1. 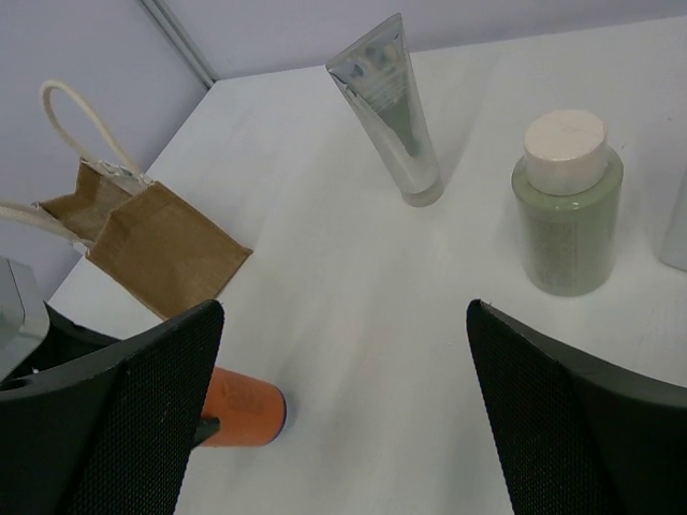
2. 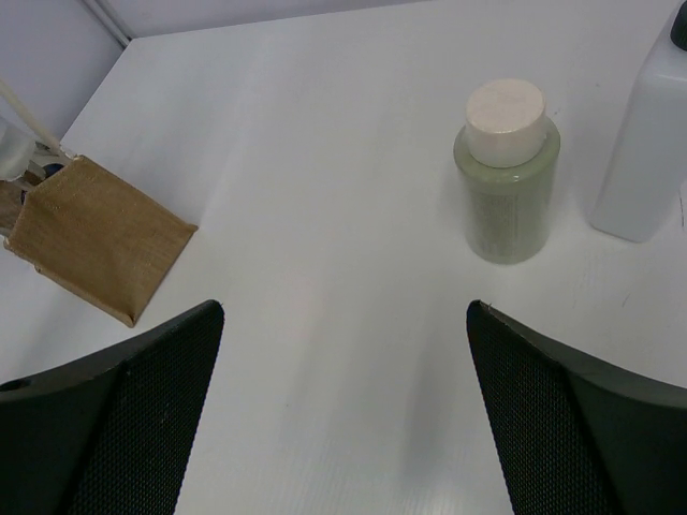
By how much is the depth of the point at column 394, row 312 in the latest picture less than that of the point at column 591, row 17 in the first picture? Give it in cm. 16.2
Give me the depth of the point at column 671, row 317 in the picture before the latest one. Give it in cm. 31.1
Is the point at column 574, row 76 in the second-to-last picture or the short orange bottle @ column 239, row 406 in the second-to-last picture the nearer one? short orange bottle @ column 239, row 406 in the second-to-last picture
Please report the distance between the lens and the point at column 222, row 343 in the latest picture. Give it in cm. 42.2
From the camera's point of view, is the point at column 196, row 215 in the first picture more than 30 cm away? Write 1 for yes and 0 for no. 1
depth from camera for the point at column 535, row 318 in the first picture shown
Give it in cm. 35.3
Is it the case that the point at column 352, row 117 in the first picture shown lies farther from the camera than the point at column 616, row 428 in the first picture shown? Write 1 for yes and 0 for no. 1
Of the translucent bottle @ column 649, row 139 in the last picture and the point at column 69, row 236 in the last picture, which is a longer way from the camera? point at column 69, row 236 in the last picture
